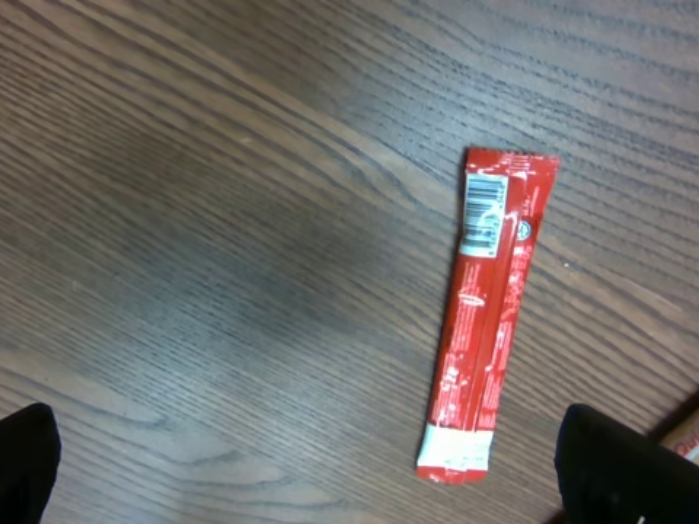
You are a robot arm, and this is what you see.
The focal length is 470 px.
<question>The slim red sachet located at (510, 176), left or right of the fingertips, and how much, in cm? Answer in a sentence.</question>
<answer>The left-right offset of the slim red sachet with respect to the end effector is 8.4 centimeters to the right.</answer>
<question>What's the approach distance from the fingertips to the slim red sachet, in cm? Answer in a sentence.</question>
<answer>The approach depth from the fingertips to the slim red sachet is about 11.3 centimeters.</answer>
<question>To point my fingers straight at the slim red sachet, up or down in my image? Answer in a sentence.</question>
<answer>Seen from the hand camera, aiming at the slim red sachet calls for a shift up.</answer>
